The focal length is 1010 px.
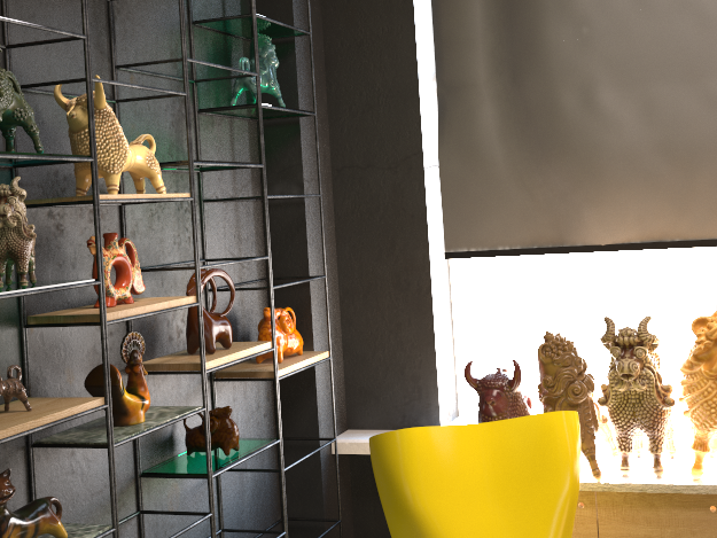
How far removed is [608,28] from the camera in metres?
4.03

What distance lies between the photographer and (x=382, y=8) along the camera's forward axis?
4.40 metres

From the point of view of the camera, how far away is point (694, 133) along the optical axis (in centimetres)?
394

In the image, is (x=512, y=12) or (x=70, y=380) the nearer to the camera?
(x=70, y=380)

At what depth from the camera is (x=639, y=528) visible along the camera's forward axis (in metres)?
3.56

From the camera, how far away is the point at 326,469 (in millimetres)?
4395

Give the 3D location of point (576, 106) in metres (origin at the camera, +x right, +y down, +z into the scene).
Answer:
(0.90, -0.67, 4.09)

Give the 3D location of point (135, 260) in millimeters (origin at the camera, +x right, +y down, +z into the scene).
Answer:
(-687, -28, 3227)

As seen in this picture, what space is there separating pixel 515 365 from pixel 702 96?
4.44 feet

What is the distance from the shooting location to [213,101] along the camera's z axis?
13.0 ft

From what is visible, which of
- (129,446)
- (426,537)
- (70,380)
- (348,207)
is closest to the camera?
(426,537)

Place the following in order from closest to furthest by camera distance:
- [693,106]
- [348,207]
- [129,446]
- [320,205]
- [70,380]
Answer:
[70,380]
[129,446]
[693,106]
[320,205]
[348,207]

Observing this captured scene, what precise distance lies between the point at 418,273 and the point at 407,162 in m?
0.49

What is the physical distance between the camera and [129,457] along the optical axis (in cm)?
342

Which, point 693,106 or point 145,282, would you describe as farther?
point 693,106

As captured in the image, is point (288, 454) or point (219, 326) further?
point (288, 454)

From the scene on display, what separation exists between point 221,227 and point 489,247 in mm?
1129

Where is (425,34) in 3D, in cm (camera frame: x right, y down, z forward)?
(30, -105, 447)

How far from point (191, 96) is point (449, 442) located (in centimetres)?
166

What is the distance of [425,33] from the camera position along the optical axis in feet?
14.7

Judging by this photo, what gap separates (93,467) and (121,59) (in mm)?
1317

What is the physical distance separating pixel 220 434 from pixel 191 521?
39 centimetres

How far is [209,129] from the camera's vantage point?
3.94 m
